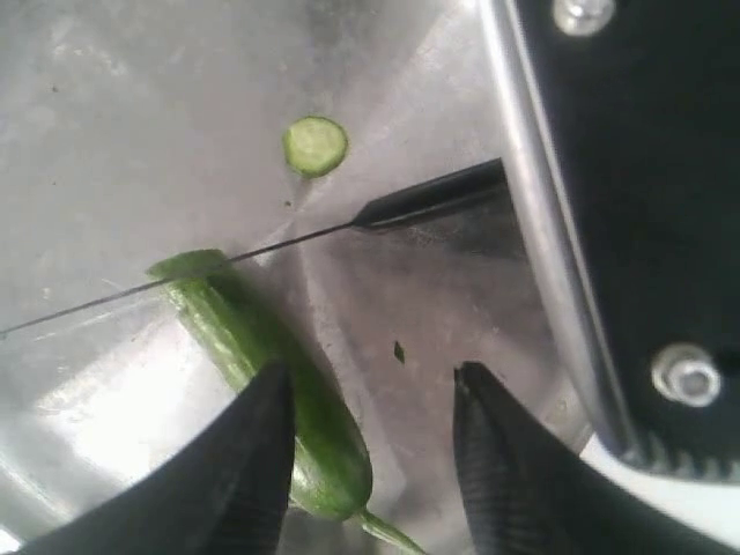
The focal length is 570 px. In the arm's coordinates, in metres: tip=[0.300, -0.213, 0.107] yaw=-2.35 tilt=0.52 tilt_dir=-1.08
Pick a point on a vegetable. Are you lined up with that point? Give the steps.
Vegetable: pixel (275, 338)
Spot straight below the gripper: (333, 374)
Offset right in the image ~ -0.020 m
Offset up in the image ~ 0.012 m
Image right, in the arm's axes = (cos(yaw), sin(yaw)) = (cos(-2.35), sin(-2.35)) = (-0.703, -0.711)
Image up, in the arm's axes = (-sin(yaw), cos(yaw)) = (0.711, -0.703)
Move = offset right * image right + offset up * image up = -0.020 * (-0.703, -0.711) + 0.012 * (0.711, -0.703) = (0.023, 0.006) m
Target = tip + move = (0.300, -0.213) + (0.023, 0.006) = (0.323, -0.207) m
Distance to move = sqrt(0.023**2 + 0.006**2) = 0.024 m
Lined up (within 0.02 m)? 0.024 >= 0.02, so no
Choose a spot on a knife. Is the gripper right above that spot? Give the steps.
Knife: pixel (430, 199)
Spot straight below the gripper: (333, 374)
Offset right in the image ~ 0.036 m
Offset up in the image ~ 0.063 m
Image right, in the arm's axes = (cos(yaw), sin(yaw)) = (cos(-2.35), sin(-2.35)) = (-0.703, -0.711)
Image up, in the arm's axes = (-sin(yaw), cos(yaw)) = (0.711, -0.703)
Move = offset right * image right + offset up * image up = 0.036 * (-0.703, -0.711) + 0.063 * (0.711, -0.703) = (0.019, -0.070) m
Target = tip + move = (0.300, -0.213) + (0.019, -0.070) = (0.319, -0.283) m
Distance to move = sqrt(0.019**2 + (-0.070)**2) = 0.073 m
Lined up (within 0.02 m)? 0.073 >= 0.02, so no
